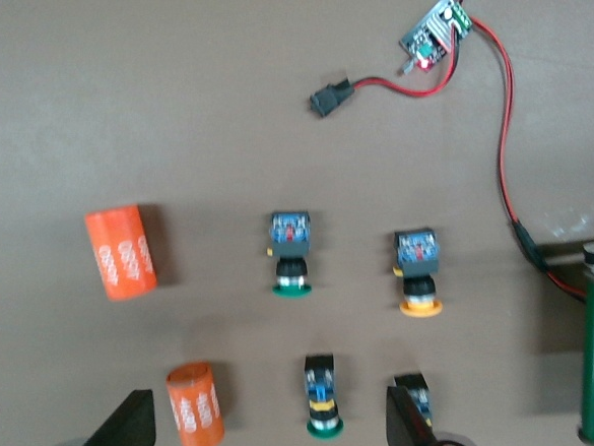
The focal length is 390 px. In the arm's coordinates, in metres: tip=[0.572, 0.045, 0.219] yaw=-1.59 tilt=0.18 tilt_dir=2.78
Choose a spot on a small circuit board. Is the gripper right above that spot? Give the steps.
Small circuit board: pixel (436, 35)
Spot straight below the gripper: (299, 259)
Error right in the image ≈ 0.117 m
Error up in the image ≈ 0.188 m
Image right, in the arm's axes = (cos(yaw), sin(yaw)) = (cos(-1.59), sin(-1.59)) = (-0.019, -1.000)
Image up, in the arm's axes = (-sin(yaw), cos(yaw)) = (1.000, -0.019)
Move = error right × image right + error up × image up = 0.117 × (-0.019, -1.000) + 0.188 × (1.000, -0.019) = (0.186, -0.121) m
New position = tip + move = (0.572, 0.045) + (0.186, -0.121) = (0.758, -0.076) m
Distance to move = √(0.186² + (-0.121)²) = 0.222 m
Lined up (within 0.02 m)? 0.222 ≥ 0.02, so no
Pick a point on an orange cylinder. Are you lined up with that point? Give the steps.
Orange cylinder: pixel (195, 407)
Spot straight below the gripper: (299, 259)
Error right in the image ≈ -0.104 m
Error up in the image ≈ -0.146 m
Image right, in the arm's axes = (cos(yaw), sin(yaw)) = (cos(-1.59), sin(-1.59)) = (-0.019, -1.000)
Image up, in the arm's axes = (-sin(yaw), cos(yaw)) = (1.000, -0.019)
Move = error right × image right + error up × image up = -0.104 × (-0.019, -1.000) + (-0.146) × (1.000, -0.019) = (-0.144, 0.107) m
New position = tip + move = (0.572, 0.045) + (-0.144, 0.107) = (0.428, 0.152) m
Distance to move = √((-0.144)² + 0.107²) = 0.179 m
Lined up (within 0.02 m)? 0.179 ≥ 0.02, so no
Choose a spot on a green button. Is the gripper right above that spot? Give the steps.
Green button: pixel (322, 397)
Spot straight below the gripper: (299, 259)
Error right in the image ≈ 0.021 m
Error up in the image ≈ -0.137 m
Image right, in the arm's axes = (cos(yaw), sin(yaw)) = (cos(-1.59), sin(-1.59)) = (-0.019, -1.000)
Image up, in the arm's axes = (-sin(yaw), cos(yaw)) = (1.000, -0.019)
Move = error right × image right + error up × image up = 0.021 × (-0.019, -1.000) + (-0.137) × (1.000, -0.019) = (-0.137, -0.018) m
New position = tip + move = (0.572, 0.045) + (-0.137, -0.018) = (0.435, 0.027) m
Distance to move = √((-0.137)² + (-0.018)²) = 0.138 m
Lined up (within 0.02 m)? 0.138 ≥ 0.02, so no
